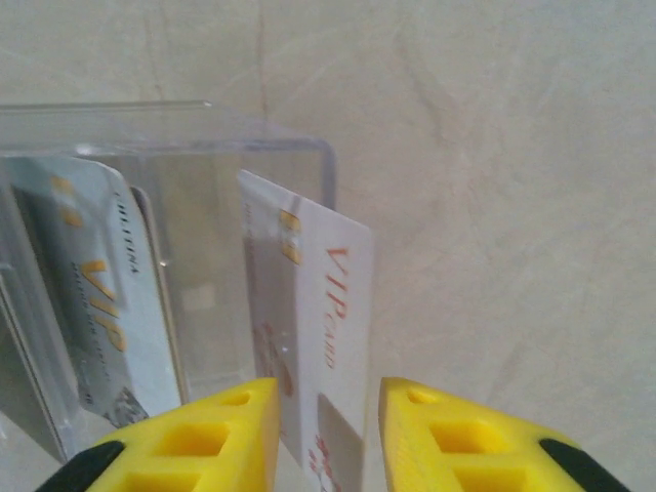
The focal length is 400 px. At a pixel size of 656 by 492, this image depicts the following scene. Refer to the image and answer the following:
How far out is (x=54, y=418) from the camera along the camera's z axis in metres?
0.105

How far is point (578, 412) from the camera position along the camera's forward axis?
0.776 feet

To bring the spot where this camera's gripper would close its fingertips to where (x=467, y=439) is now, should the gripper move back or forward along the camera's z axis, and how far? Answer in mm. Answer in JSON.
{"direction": "back", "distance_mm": 22}

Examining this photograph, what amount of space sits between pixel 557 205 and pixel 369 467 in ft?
0.526

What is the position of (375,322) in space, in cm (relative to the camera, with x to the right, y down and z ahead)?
(2.3, 3.2, 17.3)

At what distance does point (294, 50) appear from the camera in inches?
4.85

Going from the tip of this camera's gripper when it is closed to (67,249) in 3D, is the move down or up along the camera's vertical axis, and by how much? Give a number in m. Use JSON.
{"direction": "up", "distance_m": 0.035}

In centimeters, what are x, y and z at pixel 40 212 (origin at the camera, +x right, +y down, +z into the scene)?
(-6.9, -0.9, 9.8)

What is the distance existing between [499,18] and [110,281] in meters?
0.143

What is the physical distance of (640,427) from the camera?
0.259 m

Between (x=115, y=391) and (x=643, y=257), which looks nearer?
(x=115, y=391)

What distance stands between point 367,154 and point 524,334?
126 mm

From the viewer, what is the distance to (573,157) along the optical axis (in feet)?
0.531

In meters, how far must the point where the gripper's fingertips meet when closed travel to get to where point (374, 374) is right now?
0.099

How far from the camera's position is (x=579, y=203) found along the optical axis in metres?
0.172

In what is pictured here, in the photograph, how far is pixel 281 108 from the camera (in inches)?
5.08

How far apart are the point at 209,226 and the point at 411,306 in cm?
9.1

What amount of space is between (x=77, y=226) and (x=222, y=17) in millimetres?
71

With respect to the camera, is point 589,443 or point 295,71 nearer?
point 295,71

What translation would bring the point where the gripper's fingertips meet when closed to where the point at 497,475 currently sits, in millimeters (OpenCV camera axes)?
(23, -3, -36)

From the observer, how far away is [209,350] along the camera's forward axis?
0.525ft

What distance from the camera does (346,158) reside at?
141 mm

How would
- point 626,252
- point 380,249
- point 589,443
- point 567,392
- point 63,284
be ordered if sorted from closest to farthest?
point 63,284
point 380,249
point 626,252
point 567,392
point 589,443

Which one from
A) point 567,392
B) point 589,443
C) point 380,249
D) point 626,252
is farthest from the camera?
point 589,443

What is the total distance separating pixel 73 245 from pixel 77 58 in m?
0.055

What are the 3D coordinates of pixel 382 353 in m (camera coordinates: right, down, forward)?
(0.027, 0.048, 0.182)

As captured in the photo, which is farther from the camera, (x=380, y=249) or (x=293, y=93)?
(x=380, y=249)
